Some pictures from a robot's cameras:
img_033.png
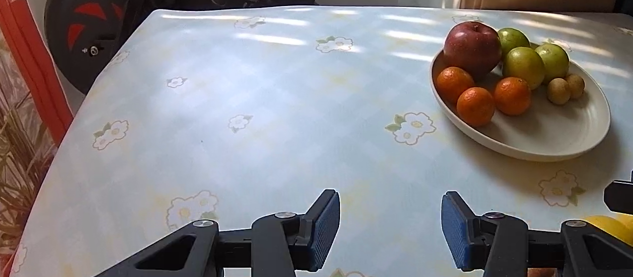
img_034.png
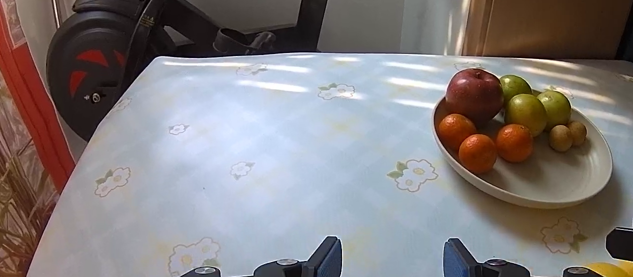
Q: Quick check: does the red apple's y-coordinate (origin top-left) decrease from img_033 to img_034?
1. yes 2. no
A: 2
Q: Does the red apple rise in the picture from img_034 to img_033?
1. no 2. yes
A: 2
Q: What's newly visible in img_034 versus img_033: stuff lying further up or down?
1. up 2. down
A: 1
